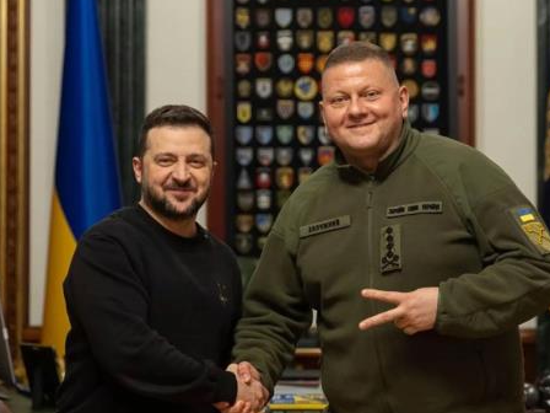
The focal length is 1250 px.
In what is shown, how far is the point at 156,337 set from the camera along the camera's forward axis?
246 centimetres

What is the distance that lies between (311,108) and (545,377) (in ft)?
5.61

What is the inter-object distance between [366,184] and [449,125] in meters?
2.63

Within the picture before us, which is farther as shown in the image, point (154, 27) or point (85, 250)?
point (154, 27)

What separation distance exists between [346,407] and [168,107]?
2.39ft

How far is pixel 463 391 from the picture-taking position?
8.01ft

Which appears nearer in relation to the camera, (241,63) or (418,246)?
(418,246)

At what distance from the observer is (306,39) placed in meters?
5.19

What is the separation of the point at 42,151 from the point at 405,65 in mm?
1536

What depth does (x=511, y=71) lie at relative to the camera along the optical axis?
505cm

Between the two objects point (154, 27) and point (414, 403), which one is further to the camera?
point (154, 27)

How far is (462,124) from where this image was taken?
5075mm

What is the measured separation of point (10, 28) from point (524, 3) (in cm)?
207

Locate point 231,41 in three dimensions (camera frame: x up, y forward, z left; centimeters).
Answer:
(68, 514, 18)

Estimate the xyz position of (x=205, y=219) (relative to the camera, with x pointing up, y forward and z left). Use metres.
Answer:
(-0.05, 5.16, 0.29)

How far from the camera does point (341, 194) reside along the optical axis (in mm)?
2583

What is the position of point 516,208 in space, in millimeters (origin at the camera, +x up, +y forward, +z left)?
(-4, 2437, -469)

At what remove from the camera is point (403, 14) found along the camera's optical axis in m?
5.17

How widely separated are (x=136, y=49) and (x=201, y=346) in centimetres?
270

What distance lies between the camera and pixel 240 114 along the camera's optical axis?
17.1ft

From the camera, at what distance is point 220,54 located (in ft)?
16.8
